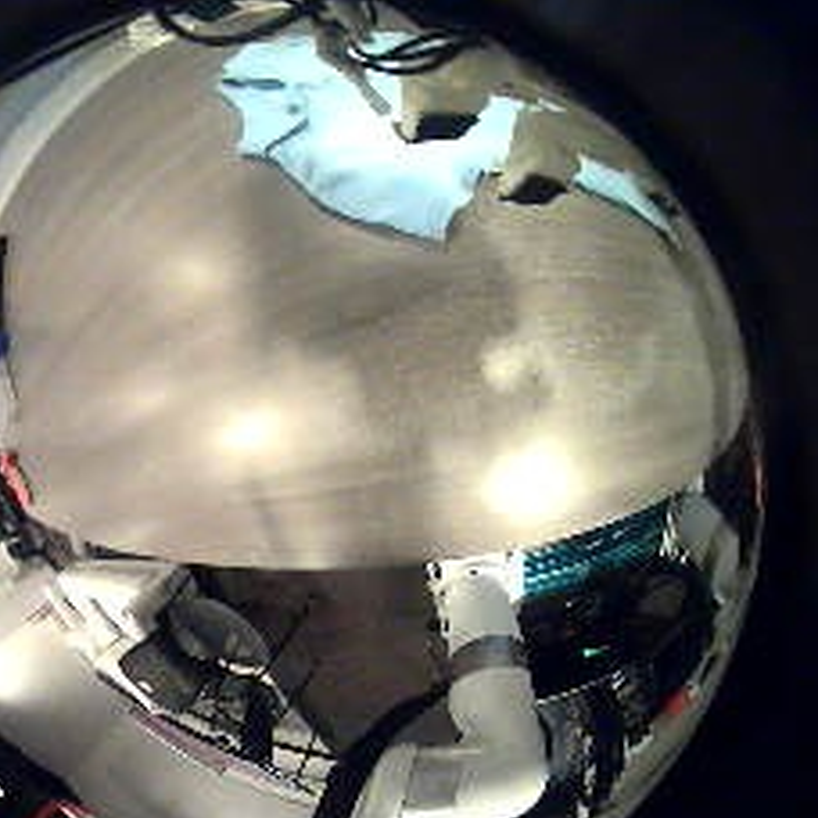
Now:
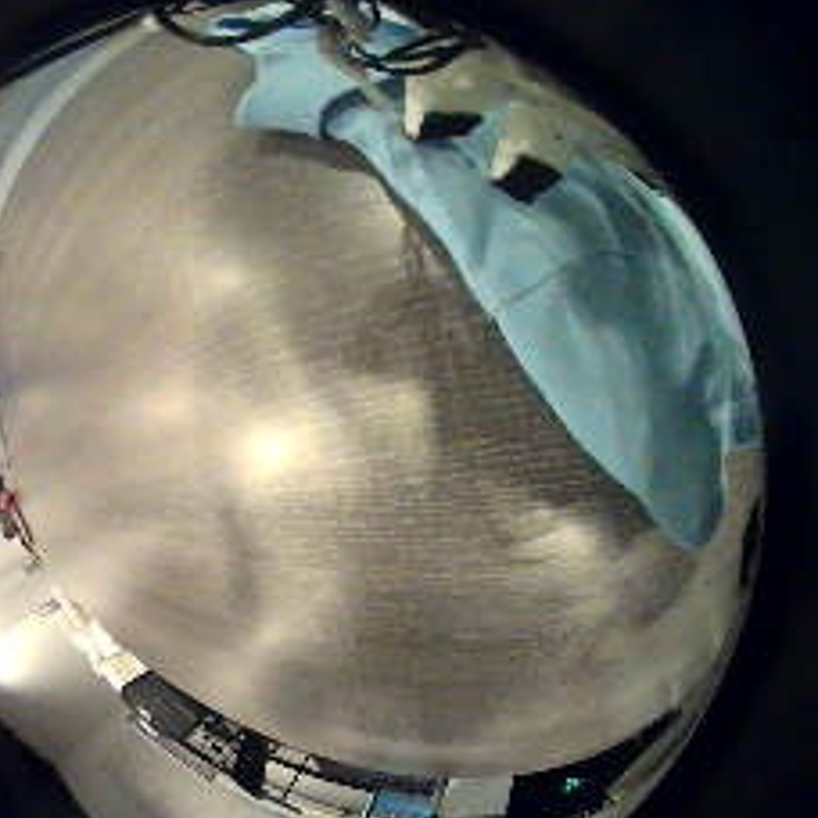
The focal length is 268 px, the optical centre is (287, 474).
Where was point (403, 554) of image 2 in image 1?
[312, 275]
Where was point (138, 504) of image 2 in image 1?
[176, 321]
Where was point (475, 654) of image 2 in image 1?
[366, 323]
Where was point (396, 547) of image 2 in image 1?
[309, 273]
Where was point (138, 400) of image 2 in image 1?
[187, 259]
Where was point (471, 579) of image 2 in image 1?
[343, 277]
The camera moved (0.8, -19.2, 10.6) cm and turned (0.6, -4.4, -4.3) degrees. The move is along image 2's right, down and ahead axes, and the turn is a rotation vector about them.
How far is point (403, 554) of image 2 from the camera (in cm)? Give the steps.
Match in image 1: (312, 275)
Lens distortion: too large to triangulate
Depth by eye ≈ 8.8 cm
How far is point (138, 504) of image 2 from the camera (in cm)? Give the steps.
Match in image 1: (176, 321)
Lens distortion: too large to triangulate
Depth by eye ≈ 16.1 cm
